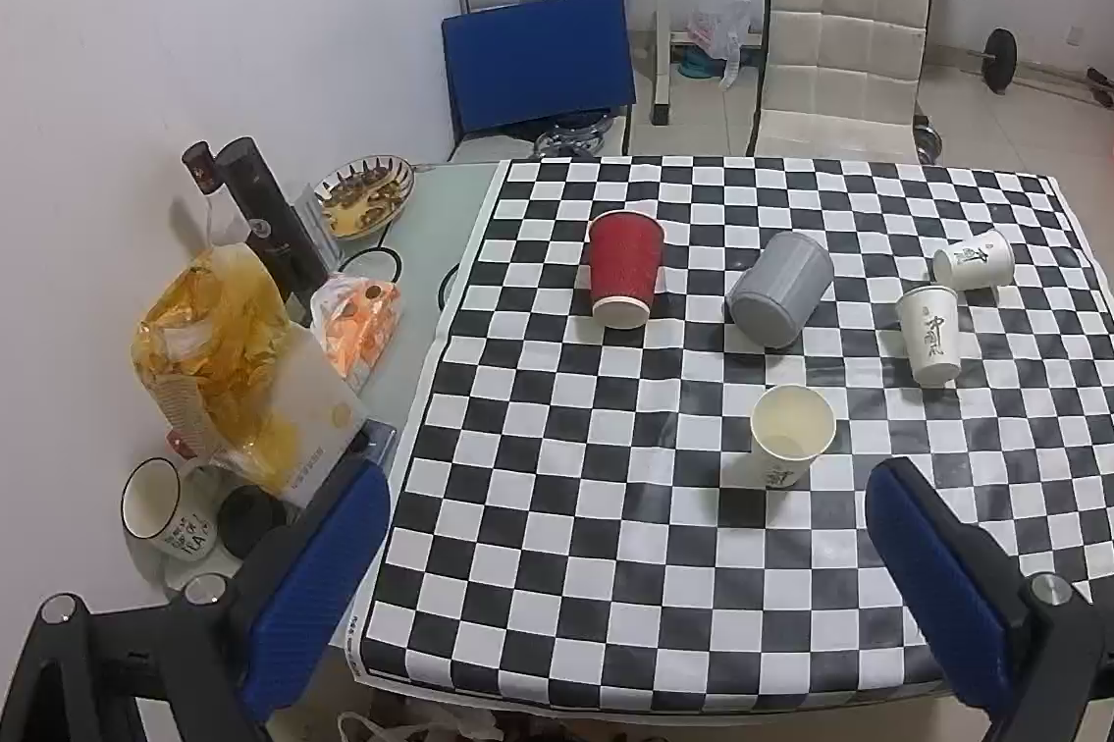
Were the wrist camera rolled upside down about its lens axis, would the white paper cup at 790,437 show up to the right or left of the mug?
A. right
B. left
B
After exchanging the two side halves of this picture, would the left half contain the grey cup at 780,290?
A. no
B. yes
B
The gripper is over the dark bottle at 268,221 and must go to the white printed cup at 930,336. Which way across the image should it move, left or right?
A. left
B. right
B
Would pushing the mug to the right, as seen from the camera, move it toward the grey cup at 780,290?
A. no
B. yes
B
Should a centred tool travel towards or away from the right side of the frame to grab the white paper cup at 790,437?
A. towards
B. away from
A
